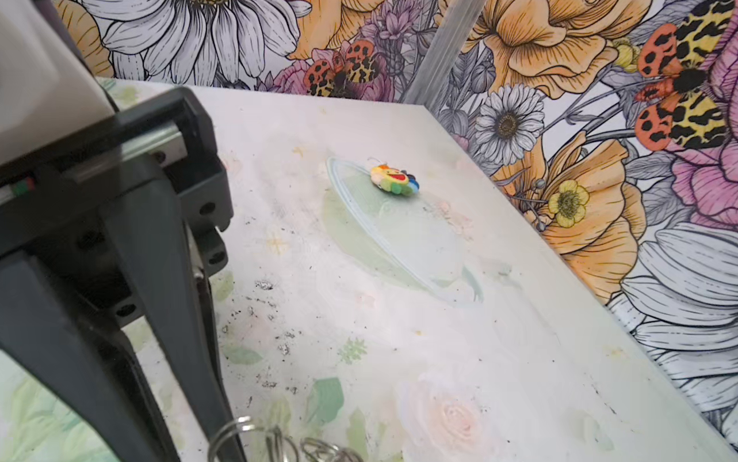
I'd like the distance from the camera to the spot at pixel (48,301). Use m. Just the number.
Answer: 0.083
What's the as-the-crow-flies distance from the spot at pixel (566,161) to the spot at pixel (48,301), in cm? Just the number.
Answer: 71.1
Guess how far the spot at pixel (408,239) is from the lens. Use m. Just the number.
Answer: 0.523
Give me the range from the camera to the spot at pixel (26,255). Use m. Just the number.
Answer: 0.086
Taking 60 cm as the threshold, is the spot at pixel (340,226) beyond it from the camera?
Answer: no
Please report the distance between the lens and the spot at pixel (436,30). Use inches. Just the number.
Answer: 32.3
